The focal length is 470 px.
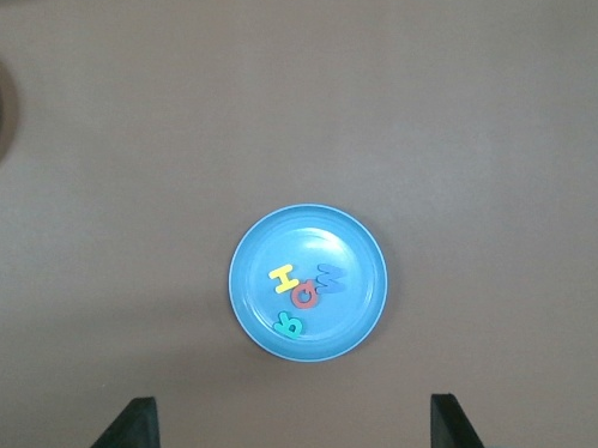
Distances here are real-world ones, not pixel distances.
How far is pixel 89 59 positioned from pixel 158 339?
37.8 cm

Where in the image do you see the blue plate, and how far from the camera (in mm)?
[354, 302], 588 mm

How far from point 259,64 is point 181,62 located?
0.334 feet

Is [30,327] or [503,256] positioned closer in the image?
[503,256]

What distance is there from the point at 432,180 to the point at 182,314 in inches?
14.46

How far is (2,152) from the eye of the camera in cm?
62.9

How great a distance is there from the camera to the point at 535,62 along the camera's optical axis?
58.5 cm

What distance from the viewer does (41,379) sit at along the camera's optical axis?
62.1 centimetres

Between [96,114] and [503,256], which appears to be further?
[96,114]

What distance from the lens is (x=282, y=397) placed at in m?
0.600

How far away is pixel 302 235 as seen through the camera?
1.953 ft

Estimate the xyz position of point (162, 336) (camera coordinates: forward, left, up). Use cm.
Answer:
(61.1, 17.7, -14.6)

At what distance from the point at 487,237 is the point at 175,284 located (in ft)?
1.341

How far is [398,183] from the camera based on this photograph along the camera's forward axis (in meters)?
0.595

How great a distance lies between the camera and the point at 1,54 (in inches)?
24.83

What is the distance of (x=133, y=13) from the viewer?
62.1cm

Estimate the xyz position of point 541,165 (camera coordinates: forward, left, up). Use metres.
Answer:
(0.582, -0.314, 0.076)
